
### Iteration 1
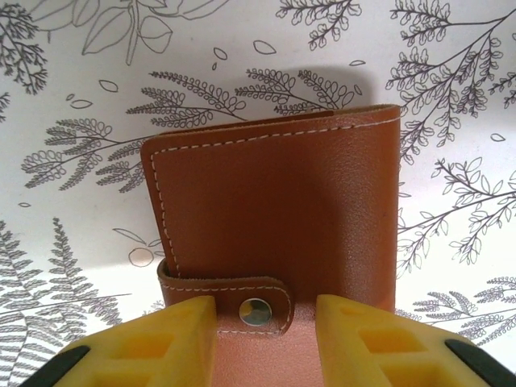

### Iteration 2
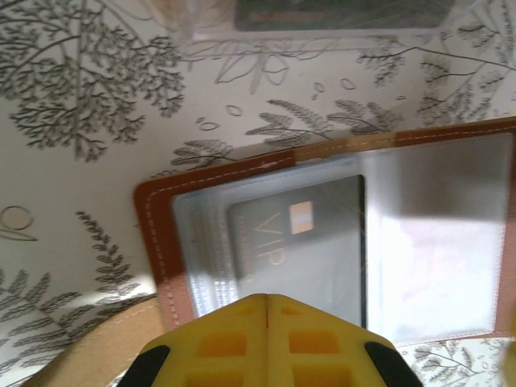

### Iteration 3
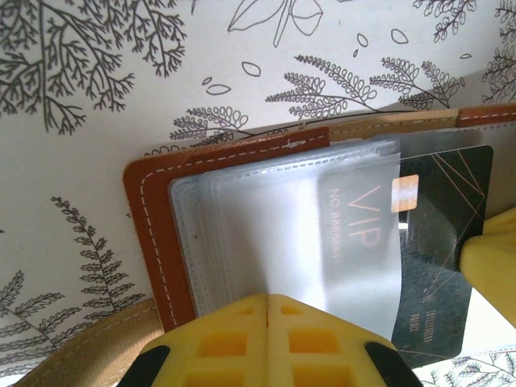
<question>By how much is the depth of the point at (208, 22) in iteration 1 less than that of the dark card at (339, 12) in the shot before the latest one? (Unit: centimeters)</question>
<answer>2.3 cm</answer>
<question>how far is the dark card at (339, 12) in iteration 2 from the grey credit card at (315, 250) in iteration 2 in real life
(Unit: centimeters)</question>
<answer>8.7 cm</answer>
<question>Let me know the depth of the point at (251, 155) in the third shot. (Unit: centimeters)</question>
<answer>8.4 cm</answer>
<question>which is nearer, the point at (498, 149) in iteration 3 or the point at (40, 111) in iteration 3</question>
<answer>the point at (40, 111) in iteration 3</answer>
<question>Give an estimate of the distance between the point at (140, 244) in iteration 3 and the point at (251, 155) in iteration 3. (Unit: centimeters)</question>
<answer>3.7 cm</answer>
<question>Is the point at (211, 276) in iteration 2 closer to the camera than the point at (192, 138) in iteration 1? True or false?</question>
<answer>false</answer>
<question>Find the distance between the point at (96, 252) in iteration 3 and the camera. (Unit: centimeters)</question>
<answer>8.3 cm</answer>
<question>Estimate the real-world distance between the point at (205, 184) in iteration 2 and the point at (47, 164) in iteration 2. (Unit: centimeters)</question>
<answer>4.5 cm</answer>
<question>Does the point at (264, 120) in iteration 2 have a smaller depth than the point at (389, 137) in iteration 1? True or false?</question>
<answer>false</answer>
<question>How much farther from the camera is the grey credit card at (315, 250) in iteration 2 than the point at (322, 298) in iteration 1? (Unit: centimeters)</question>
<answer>2.9 cm</answer>
